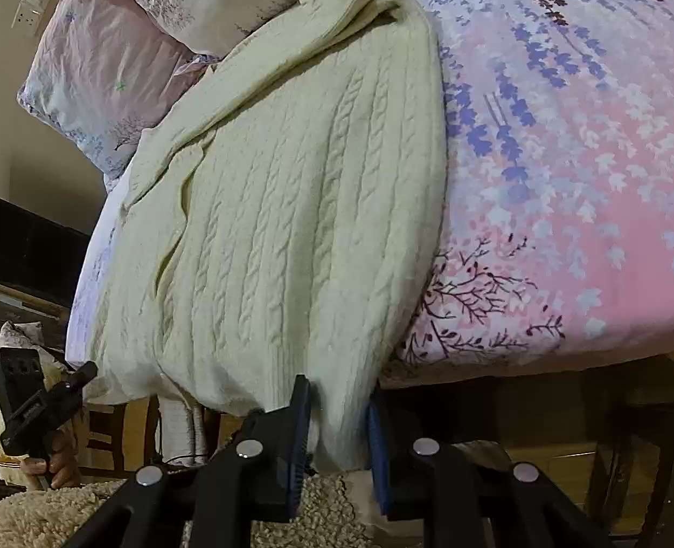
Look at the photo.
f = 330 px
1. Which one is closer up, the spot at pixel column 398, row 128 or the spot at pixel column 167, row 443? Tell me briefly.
The spot at pixel column 398, row 128, I think.
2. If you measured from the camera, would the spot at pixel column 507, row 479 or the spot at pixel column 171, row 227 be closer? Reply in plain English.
The spot at pixel column 507, row 479, by the look of it.
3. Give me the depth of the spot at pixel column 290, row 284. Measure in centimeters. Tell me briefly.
Roughly 14.0 centimeters.
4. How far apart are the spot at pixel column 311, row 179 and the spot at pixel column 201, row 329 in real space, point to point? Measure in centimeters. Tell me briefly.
Close to 10.5 centimeters.
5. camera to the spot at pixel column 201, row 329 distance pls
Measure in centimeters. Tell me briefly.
Estimated at 18.1 centimeters.
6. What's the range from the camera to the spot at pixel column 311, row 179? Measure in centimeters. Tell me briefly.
Looks like 15.9 centimeters.
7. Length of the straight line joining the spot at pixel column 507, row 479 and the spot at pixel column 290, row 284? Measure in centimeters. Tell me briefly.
Somewhere around 11.0 centimeters.
